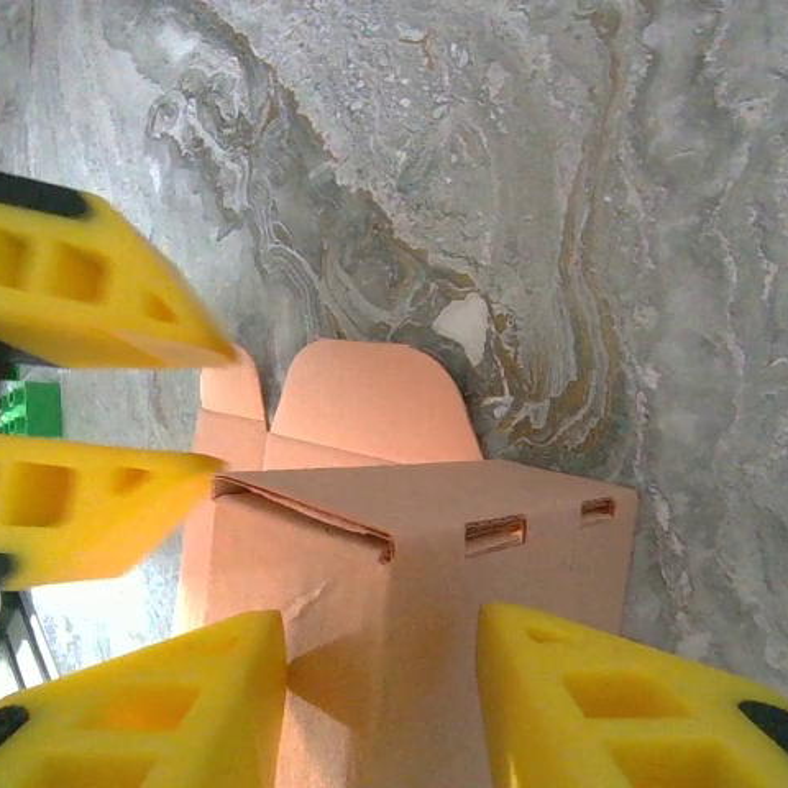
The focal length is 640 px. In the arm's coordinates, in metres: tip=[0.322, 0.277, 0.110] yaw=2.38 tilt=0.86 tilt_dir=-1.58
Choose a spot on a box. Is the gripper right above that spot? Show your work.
Box: at (406, 577)
Where the gripper would land: (382, 637)
Offset right in the picture ≈ 0.006 m
Offset up in the picture ≈ 0.008 m
Picture right, in the arm's axes = (cos(yaw), sin(yaw)) = (cos(2.38), sin(2.38)) = (-0.724, 0.690)
Picture up, in the arm's axes = (-sin(yaw), cos(yaw)) = (-0.690, -0.724)
Move = offset right * picture right + offset up * picture up = 0.006 * (-0.724, 0.690) + 0.008 * (-0.690, -0.724) = (-0.010, -0.002) m
New position = tip + move = (0.322, 0.277) + (-0.010, -0.002) = (0.312, 0.275) m
Length of the move = sqrt((-0.010)^2 + (-0.002)^2) = 0.010 m
Lined up (within 0.02 m)? 0.010 < 0.02, so yes
